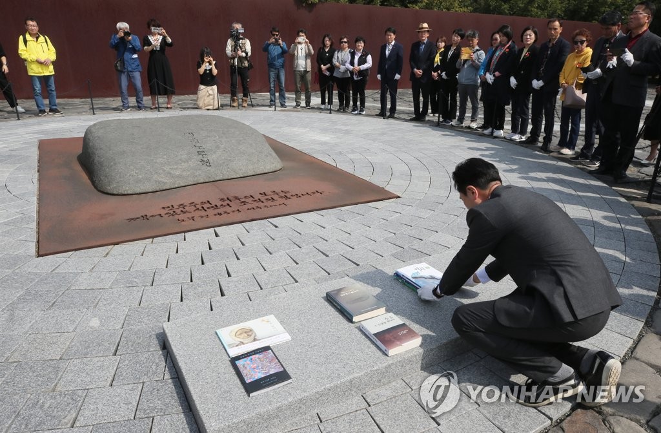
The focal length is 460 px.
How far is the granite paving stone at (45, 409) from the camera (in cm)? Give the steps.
Endpoints: (6, 432), (85, 391)
True span ≈ 45.1 cm
Apparent span = √((85 - 6)² + (432 - 391)²) = 89 px
Distance = focal length × true span / apparent span = 460 × 45.1 / 89 = 233.1 cm
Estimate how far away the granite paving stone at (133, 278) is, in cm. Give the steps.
Endpoints: (114, 279), (153, 277)
True span ≈ 31.0 cm
Apparent span = √((153 - 114)² + (279 - 277)²) = 39 px
Distance = focal length × true span / apparent span = 460 × 31.0 / 39 = 365.6 cm
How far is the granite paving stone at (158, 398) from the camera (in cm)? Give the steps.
Endpoints: (136, 411), (188, 404)
True span ≈ 27.7 cm
Apparent span = √((188 - 136)² + (411 - 404)²) = 52 px
Distance = focal length × true span / apparent span = 460 × 27.7 / 52 = 245.0 cm
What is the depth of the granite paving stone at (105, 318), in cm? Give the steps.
Endpoints: (76, 330), (128, 308)
True span ≈ 38.0 cm
Apparent span = √((128 - 76)² + (330 - 308)²) = 56 px
Distance = focal length × true span / apparent span = 460 × 38.0 / 56 = 312.1 cm
